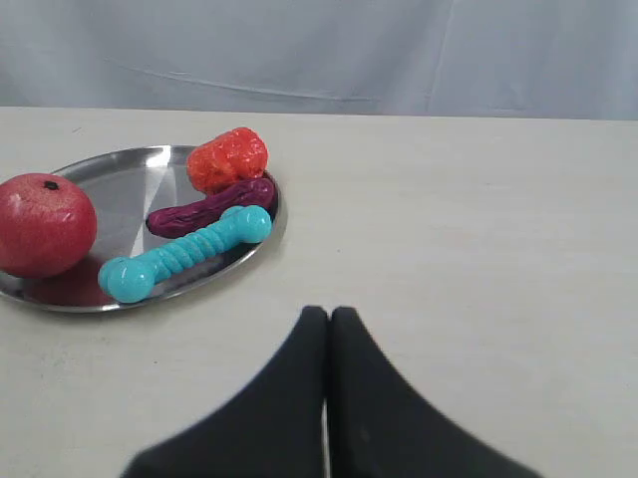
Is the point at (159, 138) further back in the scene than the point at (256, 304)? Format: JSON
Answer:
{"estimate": true}
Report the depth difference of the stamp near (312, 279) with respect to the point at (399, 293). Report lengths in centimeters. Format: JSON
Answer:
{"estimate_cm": null}
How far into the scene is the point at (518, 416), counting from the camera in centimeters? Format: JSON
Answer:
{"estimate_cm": 29.8}
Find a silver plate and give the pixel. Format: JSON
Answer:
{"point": [131, 164]}
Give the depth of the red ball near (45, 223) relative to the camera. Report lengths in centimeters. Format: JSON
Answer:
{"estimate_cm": 36.5}
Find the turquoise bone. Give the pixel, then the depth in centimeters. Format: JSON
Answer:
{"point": [184, 254], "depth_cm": 38.8}
